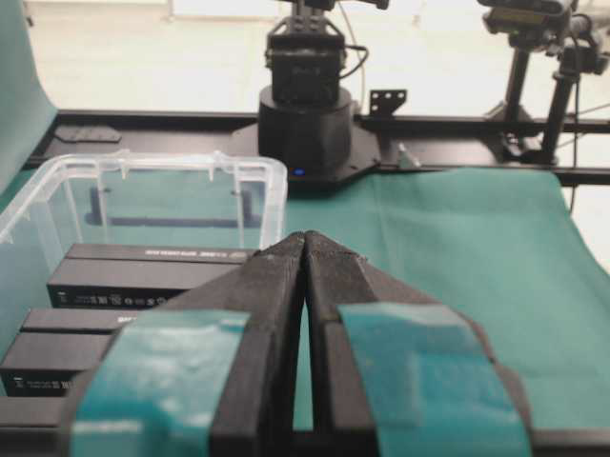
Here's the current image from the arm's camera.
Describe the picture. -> A gripper with teal-padded fingers points at a green-covered table holding a clear plastic bin of black labelled blocks, with black robot-like equipment mounted behind it.
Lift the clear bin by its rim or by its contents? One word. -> Rim
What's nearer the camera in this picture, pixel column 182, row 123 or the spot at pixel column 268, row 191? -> the spot at pixel column 268, row 191
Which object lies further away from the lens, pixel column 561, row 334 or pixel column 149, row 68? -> pixel column 149, row 68
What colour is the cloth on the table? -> The cloth is green.
